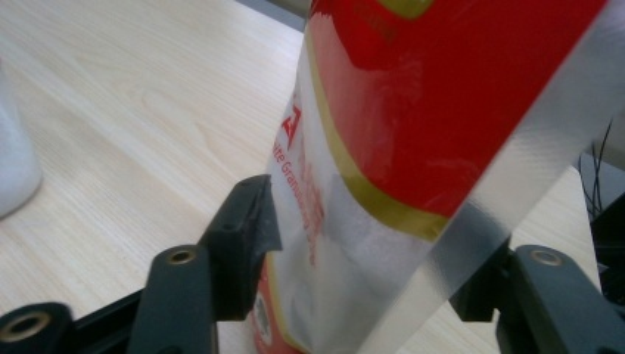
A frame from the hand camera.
I'm wondering how far the surface at x=593, y=269 is from the surface at x=295, y=279.
A: 32.1 centimeters B: 59.9 centimeters

A

Which is the closer of the two, the surface at x=266, y=65 or the surface at x=246, y=176?
A: the surface at x=266, y=65 B: the surface at x=246, y=176

B

is the surface at x=295, y=279 behind the surface at x=128, y=18 depth-wise
A: Yes B: No

B

What distance separates the surface at x=246, y=176 from the surface at x=165, y=22?
A: 31.8 centimeters B: 16.6 centimeters

A

Please determine how far apart the surface at x=578, y=207 and the surface at x=266, y=65 are.
A: 40.1 centimeters B: 20.3 centimeters C: 10.2 centimeters D: 5.2 centimeters

A

